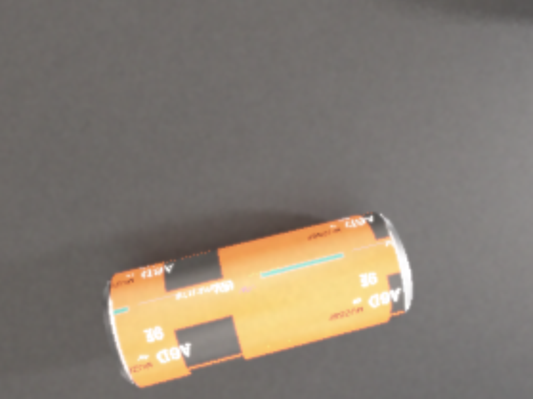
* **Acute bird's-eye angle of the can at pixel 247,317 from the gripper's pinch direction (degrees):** 15
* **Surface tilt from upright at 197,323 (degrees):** 85
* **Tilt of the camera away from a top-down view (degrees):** 7
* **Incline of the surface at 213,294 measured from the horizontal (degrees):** 28
